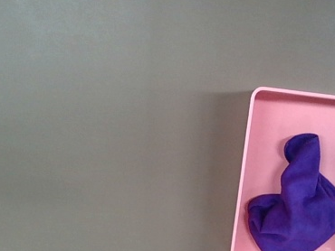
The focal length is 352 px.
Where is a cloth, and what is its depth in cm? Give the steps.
Location: (301, 215)
Endpoints: (247, 219), (331, 182)
Apparent size = √((331 - 247)² + (219 - 182)²) = 92 px
True size ≈ 15.2 cm
Distance from the camera = focal length · true size / apparent size = 352 · 15.2 / 92 = 58.2 cm
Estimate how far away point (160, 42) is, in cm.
52.4
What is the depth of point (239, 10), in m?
0.51
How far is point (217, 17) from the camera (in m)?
0.51
